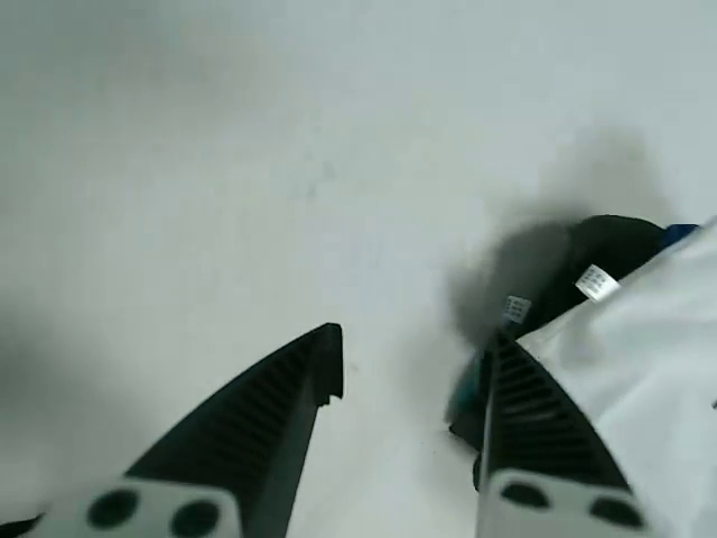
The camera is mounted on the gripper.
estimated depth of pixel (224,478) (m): 0.083
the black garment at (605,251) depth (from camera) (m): 0.268
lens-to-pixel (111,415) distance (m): 0.252
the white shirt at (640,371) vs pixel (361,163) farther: pixel (361,163)
